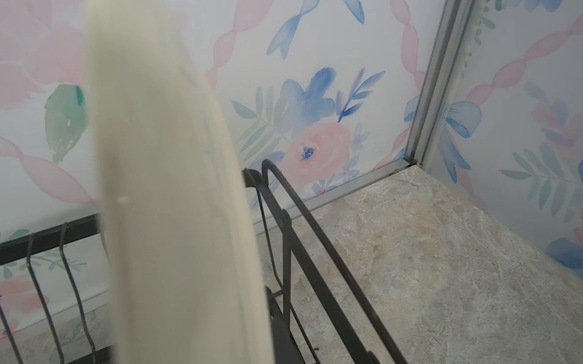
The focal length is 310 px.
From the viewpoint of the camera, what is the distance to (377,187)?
60.5 centimetres

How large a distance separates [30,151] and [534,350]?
60.8cm

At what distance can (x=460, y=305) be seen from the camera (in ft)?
1.482

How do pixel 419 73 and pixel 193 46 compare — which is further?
pixel 419 73

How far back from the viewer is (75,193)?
0.343 meters

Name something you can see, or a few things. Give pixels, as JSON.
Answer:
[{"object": "cream plate", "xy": [176, 213]}]

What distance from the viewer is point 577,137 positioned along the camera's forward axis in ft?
1.577

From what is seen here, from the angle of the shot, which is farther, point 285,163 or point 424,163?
point 424,163

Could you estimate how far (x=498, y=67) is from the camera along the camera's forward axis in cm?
52.3

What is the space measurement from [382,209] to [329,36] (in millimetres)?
287

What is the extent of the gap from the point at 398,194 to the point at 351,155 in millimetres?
103

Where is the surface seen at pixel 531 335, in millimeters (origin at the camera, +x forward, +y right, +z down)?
(430, 275, 167)

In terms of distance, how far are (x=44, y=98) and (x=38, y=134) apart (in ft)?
0.134

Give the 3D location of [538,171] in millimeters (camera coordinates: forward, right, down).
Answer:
(535, 362, -19)

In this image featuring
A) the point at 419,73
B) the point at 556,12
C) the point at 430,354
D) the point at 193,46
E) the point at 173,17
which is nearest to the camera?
the point at 173,17

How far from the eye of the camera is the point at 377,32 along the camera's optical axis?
47.4 cm

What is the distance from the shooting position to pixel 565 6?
1.431 ft

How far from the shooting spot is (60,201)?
337mm
